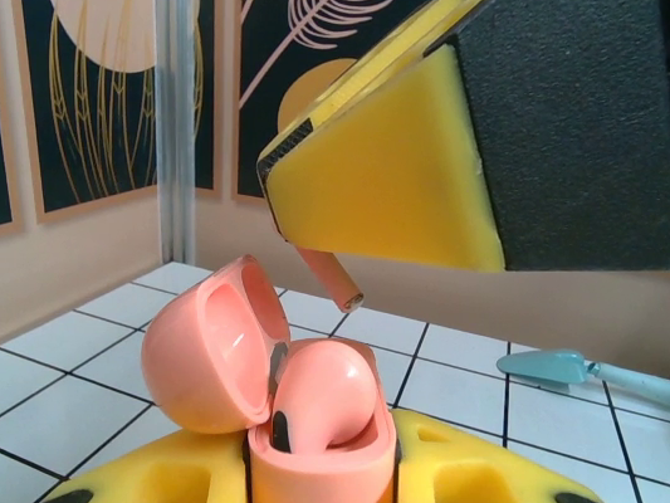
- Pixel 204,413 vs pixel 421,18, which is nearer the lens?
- Pixel 204,413.
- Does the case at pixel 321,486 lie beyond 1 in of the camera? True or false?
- True.
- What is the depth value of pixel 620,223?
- 3.1 in.
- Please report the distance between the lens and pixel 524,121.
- 2.8 in.
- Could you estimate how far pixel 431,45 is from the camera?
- 2.8 in.
